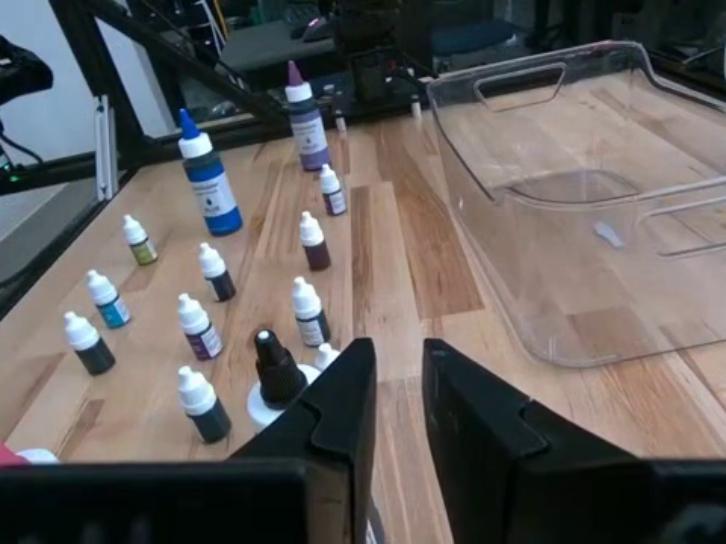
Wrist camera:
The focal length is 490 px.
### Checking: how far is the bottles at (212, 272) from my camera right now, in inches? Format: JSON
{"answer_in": 14.4}

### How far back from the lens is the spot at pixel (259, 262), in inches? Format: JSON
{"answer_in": 16.2}

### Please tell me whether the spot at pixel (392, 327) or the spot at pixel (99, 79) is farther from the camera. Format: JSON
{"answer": "spot at pixel (99, 79)"}

